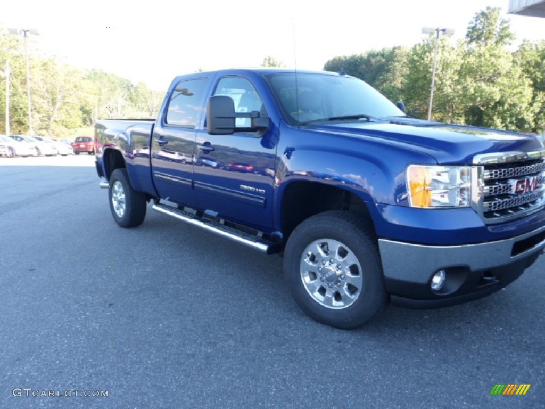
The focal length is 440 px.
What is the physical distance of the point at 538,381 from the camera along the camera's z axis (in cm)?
259

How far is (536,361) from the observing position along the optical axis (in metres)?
2.80

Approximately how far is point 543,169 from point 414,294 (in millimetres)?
1499

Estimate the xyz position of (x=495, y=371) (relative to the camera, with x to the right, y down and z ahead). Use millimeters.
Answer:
(1361, 1020, 2697)

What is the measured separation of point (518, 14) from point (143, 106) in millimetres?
71396

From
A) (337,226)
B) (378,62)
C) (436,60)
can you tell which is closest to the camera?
(337,226)

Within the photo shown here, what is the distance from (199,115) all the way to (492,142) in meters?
2.73

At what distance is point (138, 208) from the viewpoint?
600 cm

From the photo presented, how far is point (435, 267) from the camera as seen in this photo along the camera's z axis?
8.84ft

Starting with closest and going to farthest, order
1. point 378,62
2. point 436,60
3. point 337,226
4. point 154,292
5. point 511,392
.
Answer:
point 511,392
point 337,226
point 154,292
point 436,60
point 378,62

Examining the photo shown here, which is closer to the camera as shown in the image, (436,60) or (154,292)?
(154,292)

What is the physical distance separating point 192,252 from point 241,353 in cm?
238

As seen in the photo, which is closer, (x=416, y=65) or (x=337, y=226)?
(x=337, y=226)

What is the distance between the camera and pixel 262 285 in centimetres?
413

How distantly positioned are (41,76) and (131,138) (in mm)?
51106

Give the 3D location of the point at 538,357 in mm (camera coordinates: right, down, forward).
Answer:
(1712, 983, 2844)

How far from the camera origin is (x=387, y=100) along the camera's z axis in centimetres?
464

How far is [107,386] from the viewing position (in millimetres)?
2539

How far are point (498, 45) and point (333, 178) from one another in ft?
139

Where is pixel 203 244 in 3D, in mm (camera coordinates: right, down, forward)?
(-862, 492, 5492)

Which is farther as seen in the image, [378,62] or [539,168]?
[378,62]

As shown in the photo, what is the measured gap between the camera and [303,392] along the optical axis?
2.50 m

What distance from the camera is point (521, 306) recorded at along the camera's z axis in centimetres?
362
